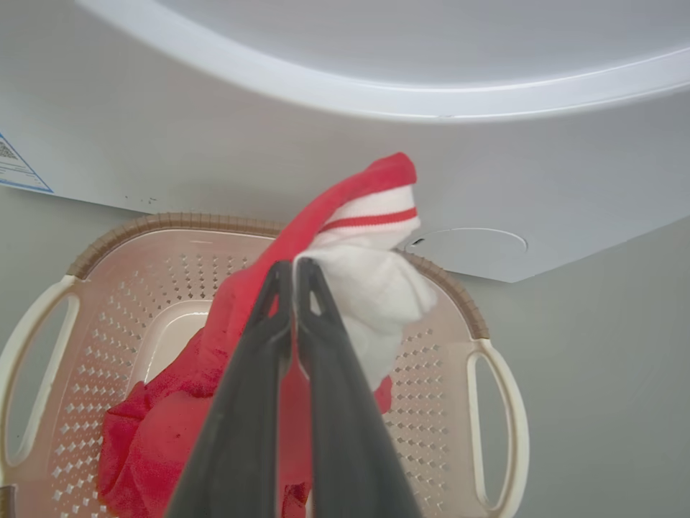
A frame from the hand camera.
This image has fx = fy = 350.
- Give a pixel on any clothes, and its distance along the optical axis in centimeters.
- 369,280, 10.5 cm
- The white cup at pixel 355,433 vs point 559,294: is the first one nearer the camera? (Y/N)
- Not in view
